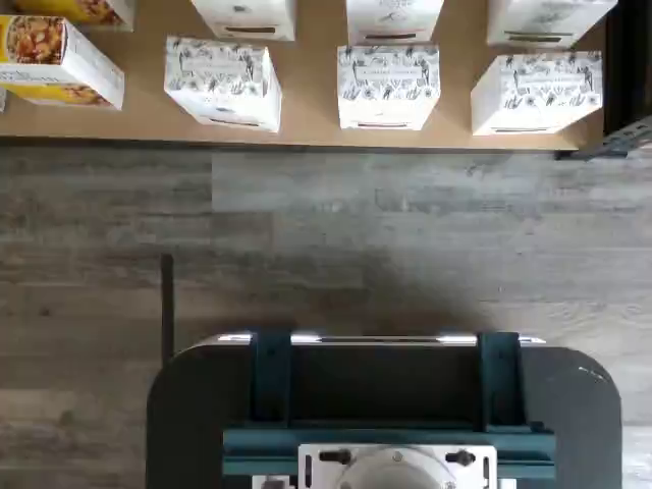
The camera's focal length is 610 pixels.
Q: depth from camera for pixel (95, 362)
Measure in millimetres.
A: 999
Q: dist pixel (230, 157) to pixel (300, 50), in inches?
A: 7.9
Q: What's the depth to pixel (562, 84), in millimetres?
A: 727
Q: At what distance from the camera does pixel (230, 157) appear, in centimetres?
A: 99.9
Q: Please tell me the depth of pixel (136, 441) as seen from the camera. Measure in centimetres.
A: 99.5
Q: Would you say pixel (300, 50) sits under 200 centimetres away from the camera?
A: Yes
